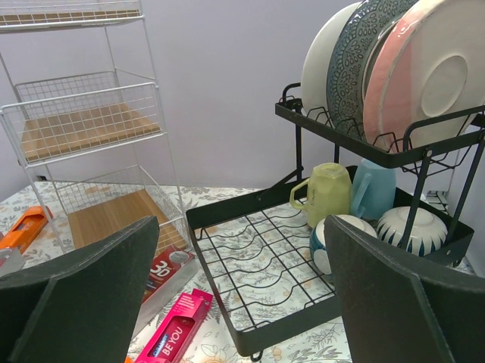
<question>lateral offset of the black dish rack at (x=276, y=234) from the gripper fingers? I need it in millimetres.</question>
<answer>It's 67 mm right.</answer>
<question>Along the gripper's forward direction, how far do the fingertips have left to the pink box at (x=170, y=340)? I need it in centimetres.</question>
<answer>1.1 cm forward.</answer>
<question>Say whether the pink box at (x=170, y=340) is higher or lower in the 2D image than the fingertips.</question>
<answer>The pink box at (x=170, y=340) is lower in the 2D image.</answer>
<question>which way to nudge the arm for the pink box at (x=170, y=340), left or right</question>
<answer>The answer is left.</answer>
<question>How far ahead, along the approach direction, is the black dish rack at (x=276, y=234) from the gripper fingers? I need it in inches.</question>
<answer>About 8.6 in.</answer>
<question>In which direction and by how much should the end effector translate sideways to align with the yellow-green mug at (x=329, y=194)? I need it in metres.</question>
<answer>Just about 0.151 m right.</answer>
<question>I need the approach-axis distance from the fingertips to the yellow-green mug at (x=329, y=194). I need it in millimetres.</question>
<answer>241 mm more.</answer>
